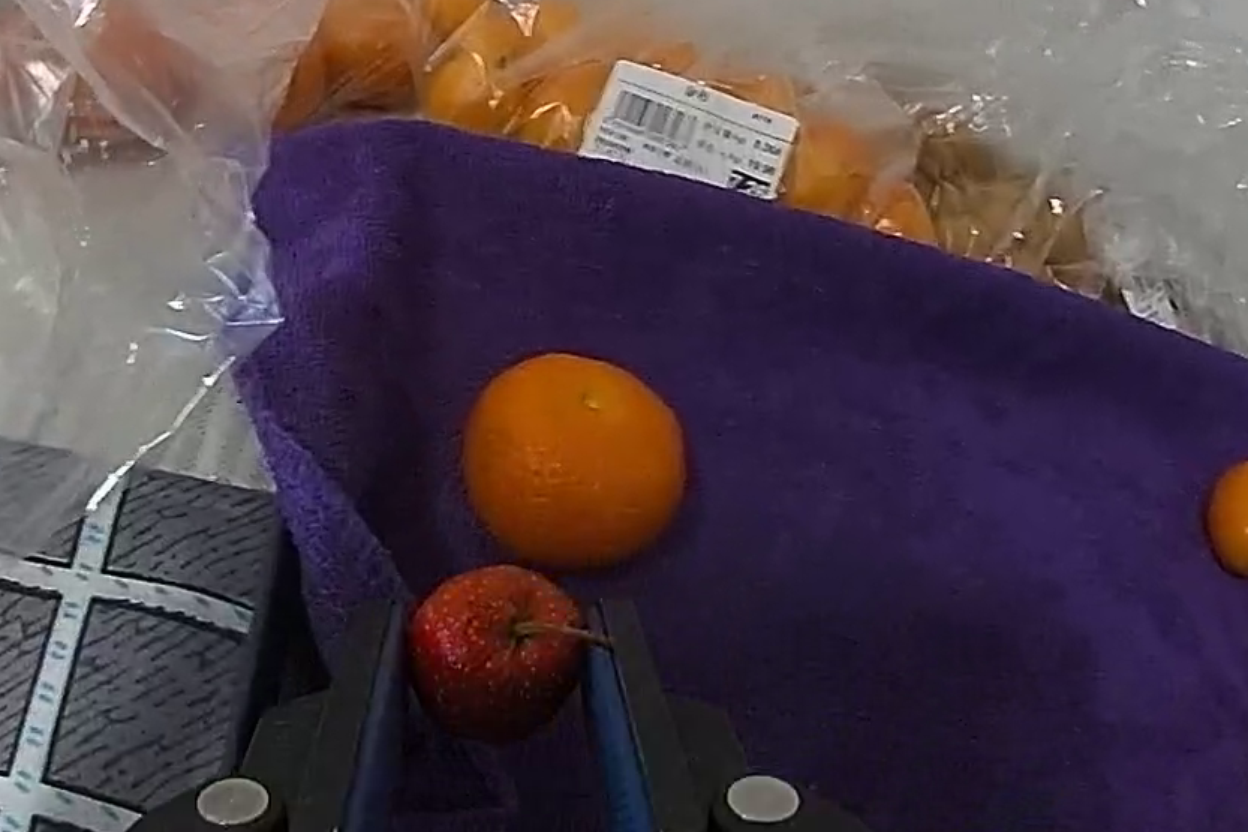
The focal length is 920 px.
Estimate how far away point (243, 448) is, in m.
0.169
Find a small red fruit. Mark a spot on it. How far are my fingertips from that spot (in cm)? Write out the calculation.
Where the fingertips would meet: at (491, 623), depth: about 13.1 cm
Small red fruit: at (495, 649), depth: about 10.5 cm
Forward = object depth - fingertip depth = 10.5 - 13.1 = -2.6 cm
Right of the fingertips: about 0.1 cm
Down from the fingertips: about -0.3 cm
Distance = sqrt(forward^2 + right^2 + down^2) = sqrt((-2.6)^2 + 0.1^2 + (-0.3)^2) = 2.6 cm
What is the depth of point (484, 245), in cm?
20.2
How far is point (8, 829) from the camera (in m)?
0.109
